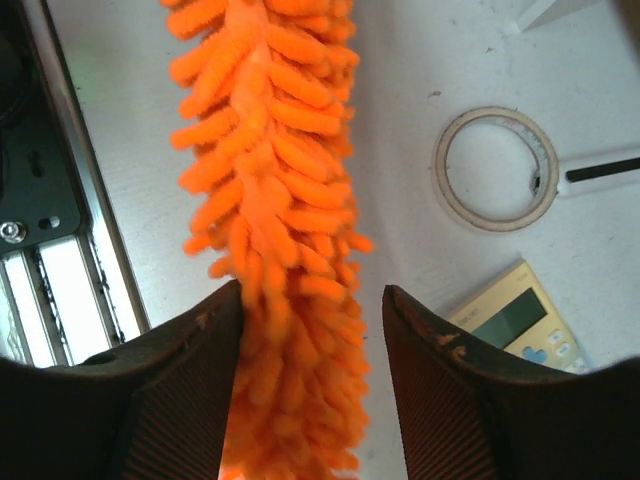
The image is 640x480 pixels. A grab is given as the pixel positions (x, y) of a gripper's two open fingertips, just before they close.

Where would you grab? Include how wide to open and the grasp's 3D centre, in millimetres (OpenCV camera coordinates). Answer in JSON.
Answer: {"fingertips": [[506, 201], [525, 240]], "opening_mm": 32, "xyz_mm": [144, -17, 288]}

